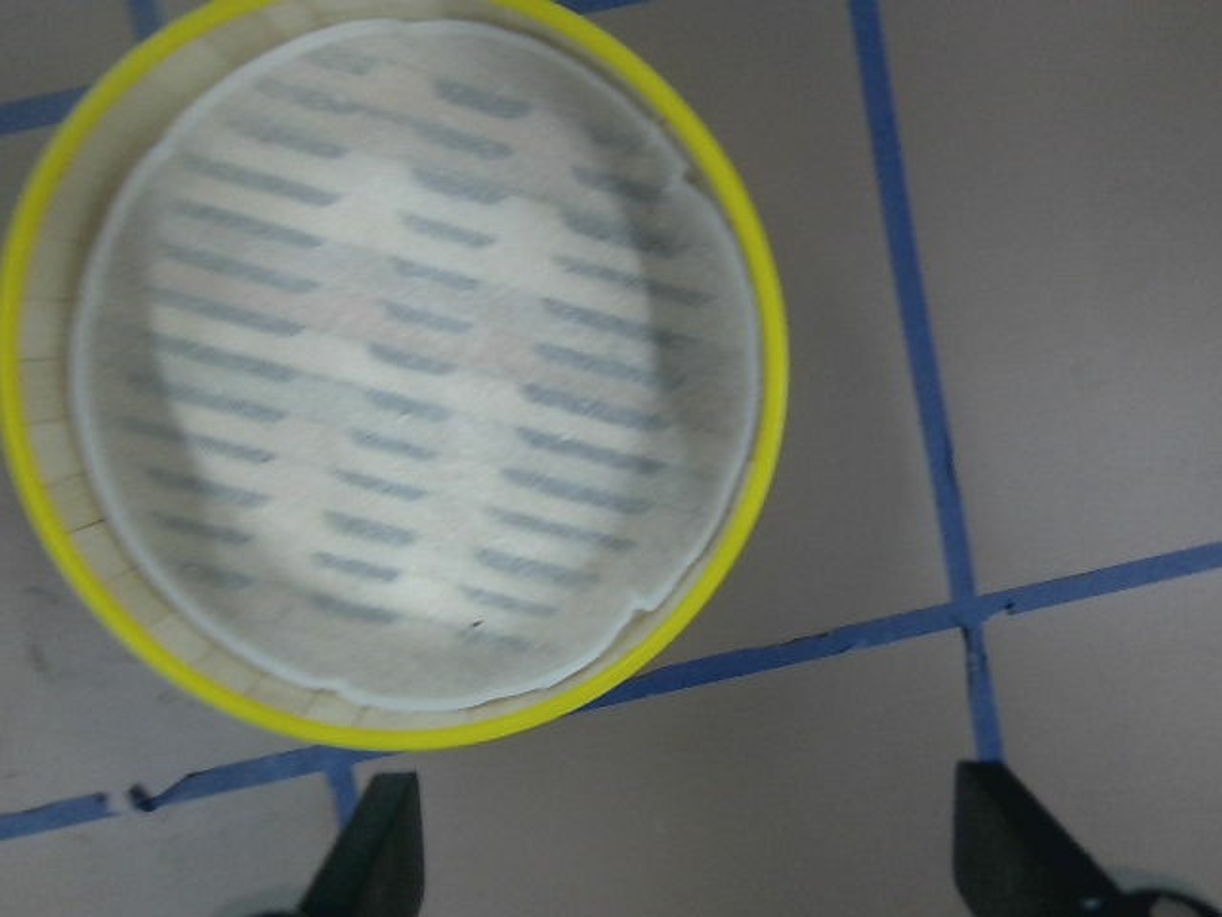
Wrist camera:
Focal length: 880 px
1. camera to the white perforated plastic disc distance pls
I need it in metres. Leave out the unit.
0.292
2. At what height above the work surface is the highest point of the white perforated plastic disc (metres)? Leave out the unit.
0.032
